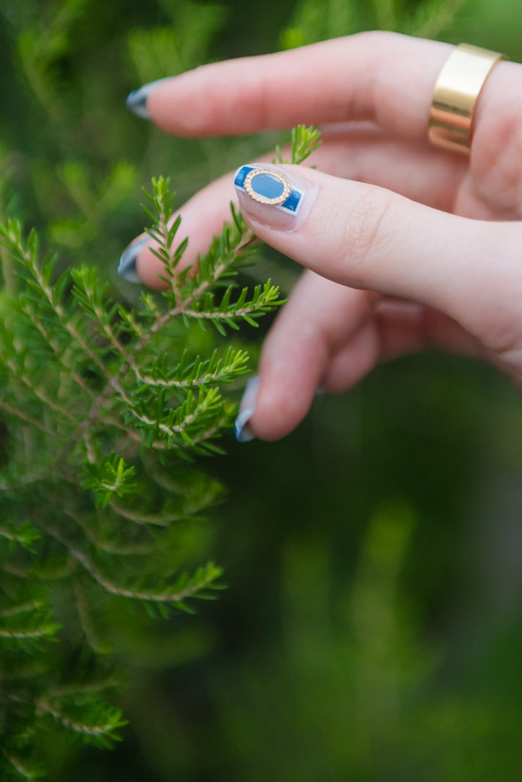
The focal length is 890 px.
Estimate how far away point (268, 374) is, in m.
0.17
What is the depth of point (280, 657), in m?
0.25
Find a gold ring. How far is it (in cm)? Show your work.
Position in the image: (458, 96)
Edges: (442, 148), (475, 46)
Size in pixels = sqrt((475 - 442)**2 + (148 - 46)**2) = 107 px
Physical size ~ 2.1 cm
Depth = focal length * physical size / size in pixels = 890 * 2.1 / 107 = 17.5 cm
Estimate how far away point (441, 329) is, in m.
0.22
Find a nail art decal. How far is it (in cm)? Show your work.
Position in the image: (268, 188)
Edges: (236, 171), (301, 203)
Size in pixels = sqrt((301 - 236)**2 + (203 - 171)**2) = 72 px
Physical size ~ 1.2 cm
Depth = focal length * physical size / size in pixels = 890 * 1.2 / 72 = 14.8 cm
